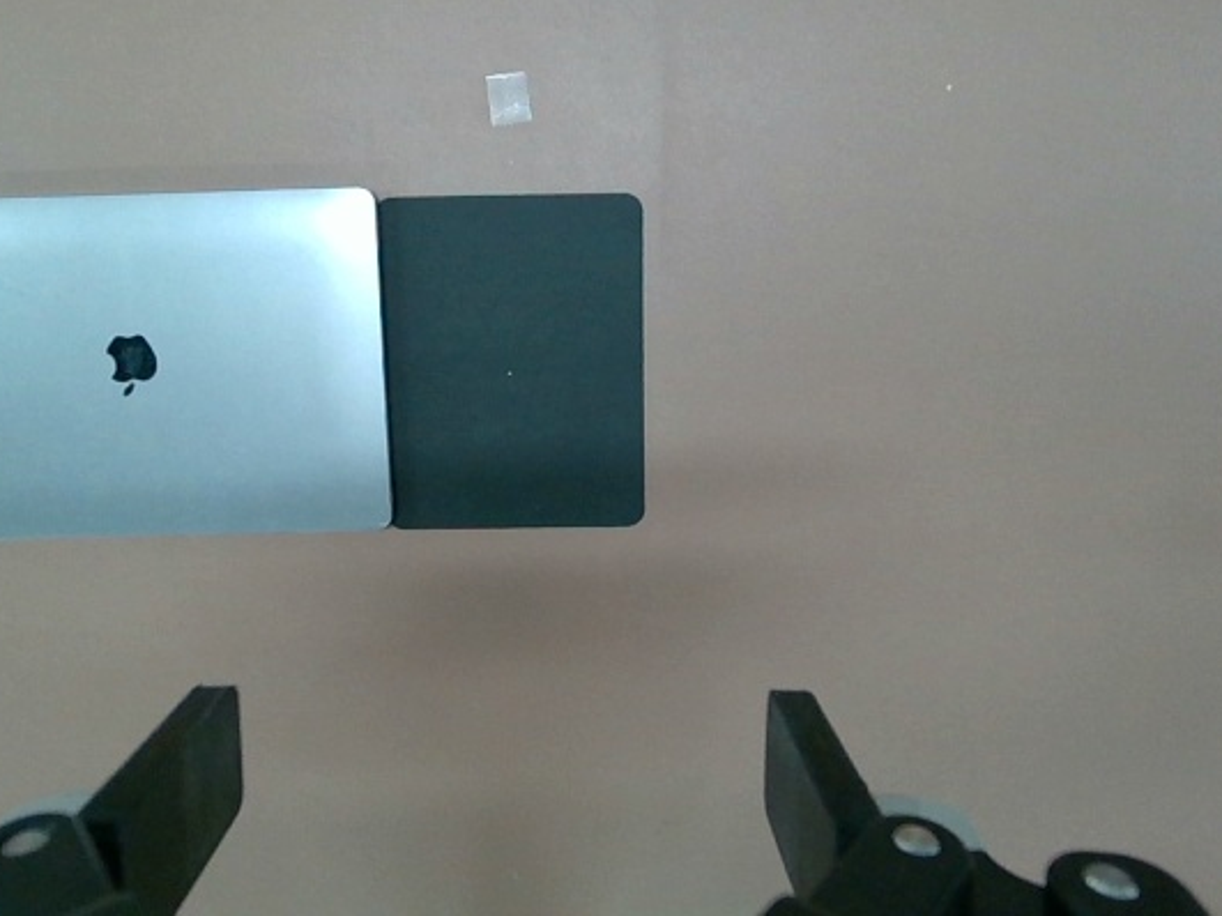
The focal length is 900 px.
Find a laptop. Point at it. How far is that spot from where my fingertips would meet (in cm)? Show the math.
Where the fingertips would meet: pixel (505, 710), depth ≈ 16.4 cm
Laptop: pixel (123, 364), depth ≈ 52.5 cm
Ahead = object depth - fingertip depth = 52.5 - 16.4 = 36.1 cm
Right of the fingertips ≈ -24.9 cm
Down from the fingertips ≈ -6.7 cm
Straight-line distance = sqrt(ahead^2 + right^2 + down^2) = sqrt(36.1^2 + (-24.9)^2 + (-6.7)^2) = 44.4 cm
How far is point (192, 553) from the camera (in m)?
0.561
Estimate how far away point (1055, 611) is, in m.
0.571
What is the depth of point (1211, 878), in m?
0.599
